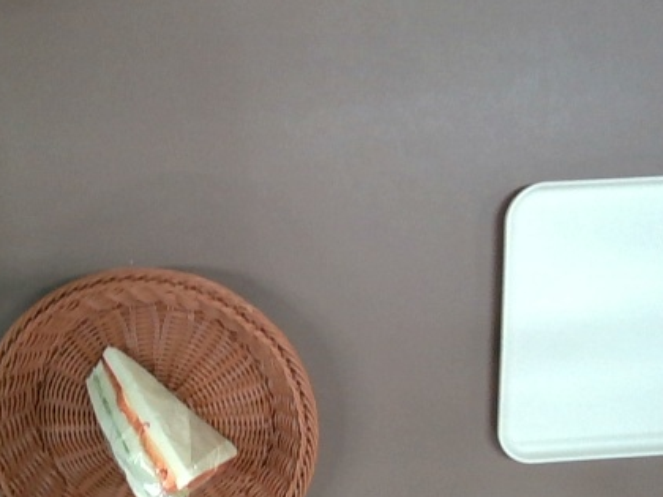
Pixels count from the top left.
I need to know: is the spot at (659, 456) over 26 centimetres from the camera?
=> yep
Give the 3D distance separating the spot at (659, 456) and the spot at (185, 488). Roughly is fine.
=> 47 centimetres
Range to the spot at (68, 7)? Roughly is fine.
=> 51 centimetres
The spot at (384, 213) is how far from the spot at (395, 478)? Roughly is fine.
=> 26 centimetres
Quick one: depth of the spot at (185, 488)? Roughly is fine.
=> 44 centimetres
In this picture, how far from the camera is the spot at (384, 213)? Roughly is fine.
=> 56 centimetres
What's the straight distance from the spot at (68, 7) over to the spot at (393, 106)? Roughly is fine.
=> 28 centimetres
